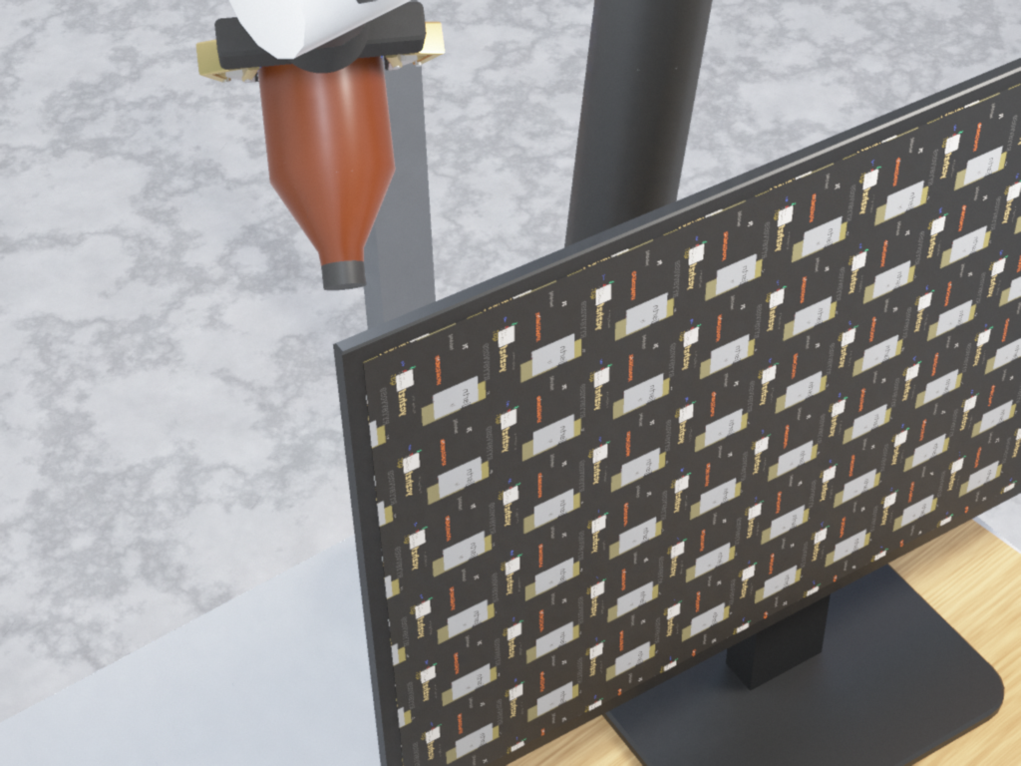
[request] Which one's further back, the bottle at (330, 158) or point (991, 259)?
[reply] The bottle at (330, 158).
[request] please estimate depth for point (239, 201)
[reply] ~295.7 cm.
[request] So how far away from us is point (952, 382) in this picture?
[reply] ~105.0 cm.
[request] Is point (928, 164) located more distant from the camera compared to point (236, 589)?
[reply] No.
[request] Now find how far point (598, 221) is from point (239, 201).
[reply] ~192.1 cm.
